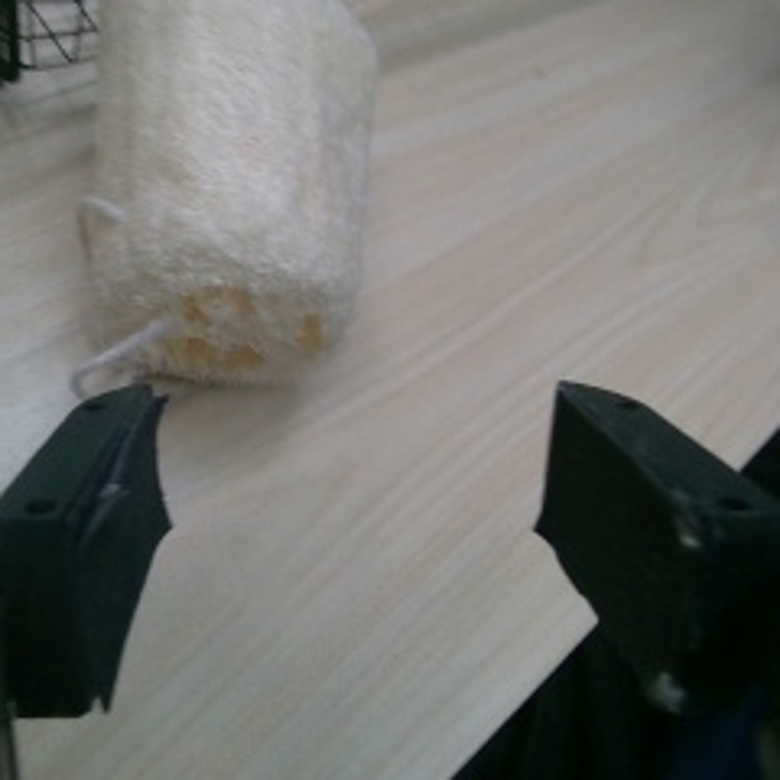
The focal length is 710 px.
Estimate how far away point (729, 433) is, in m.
0.228
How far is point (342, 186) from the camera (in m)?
0.151
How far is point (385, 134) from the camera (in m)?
0.228
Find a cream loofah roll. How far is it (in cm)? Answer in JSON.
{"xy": [222, 219], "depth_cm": 13.2}
